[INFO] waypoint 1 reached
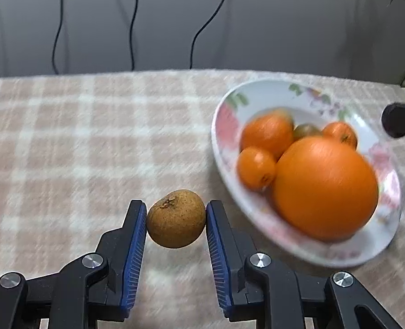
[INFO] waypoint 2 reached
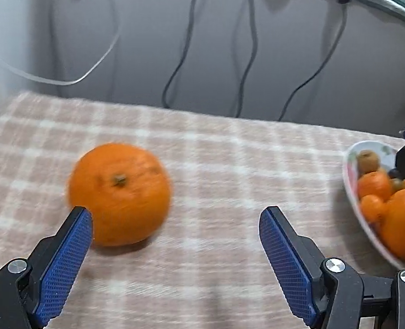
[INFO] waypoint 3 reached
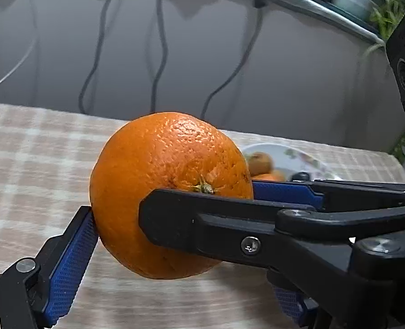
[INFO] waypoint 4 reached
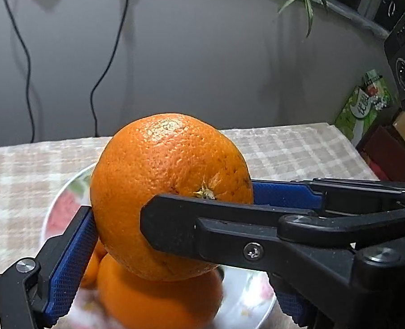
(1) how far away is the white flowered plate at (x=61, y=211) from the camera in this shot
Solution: 181 mm
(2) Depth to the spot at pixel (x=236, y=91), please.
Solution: 570 mm
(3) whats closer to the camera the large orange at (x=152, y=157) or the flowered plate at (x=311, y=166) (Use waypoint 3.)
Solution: The large orange
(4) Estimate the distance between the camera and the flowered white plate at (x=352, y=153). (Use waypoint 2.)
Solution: 272 mm
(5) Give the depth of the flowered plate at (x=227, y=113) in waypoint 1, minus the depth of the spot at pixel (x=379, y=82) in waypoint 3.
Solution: -386 mm
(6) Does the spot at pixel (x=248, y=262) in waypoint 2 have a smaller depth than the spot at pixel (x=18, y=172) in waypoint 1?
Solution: No
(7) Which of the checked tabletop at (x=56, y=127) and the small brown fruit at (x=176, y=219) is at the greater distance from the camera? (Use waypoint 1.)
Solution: The checked tabletop
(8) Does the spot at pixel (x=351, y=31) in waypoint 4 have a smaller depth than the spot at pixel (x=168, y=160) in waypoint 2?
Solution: No
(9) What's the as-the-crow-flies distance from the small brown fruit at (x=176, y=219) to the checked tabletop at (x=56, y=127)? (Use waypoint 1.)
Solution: 144 mm
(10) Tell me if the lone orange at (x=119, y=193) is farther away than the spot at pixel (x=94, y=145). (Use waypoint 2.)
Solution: No
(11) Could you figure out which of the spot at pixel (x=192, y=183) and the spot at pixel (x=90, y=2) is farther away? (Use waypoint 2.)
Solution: The spot at pixel (x=90, y=2)
